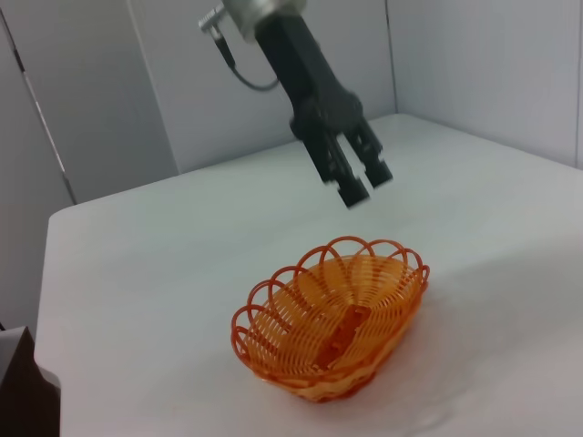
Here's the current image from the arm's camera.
[request] What's the distance to the spot at <89, 266> from the camera position? No need to be exact.
[reply] Looking through the camera, the spot at <89, 266> is about 63 centimeters away.
[request] distance camera the spot at <229, 137>
No need to be exact.
[reply] In this image, the depth of the spot at <229, 137> is roughly 89 centimeters.
[request] Compare the depth of the spot at <199, 321> and the spot at <323, 417>; which is closer to the camera?
[reply] Looking at the spot at <199, 321> and the spot at <323, 417>, what sits nearer the lens is the spot at <323, 417>.
[request] Tell me the distance from the viewpoint to the spot at <484, 235>. No need to be exact.
[reply] The scene depth at the spot at <484, 235> is 52 centimeters.
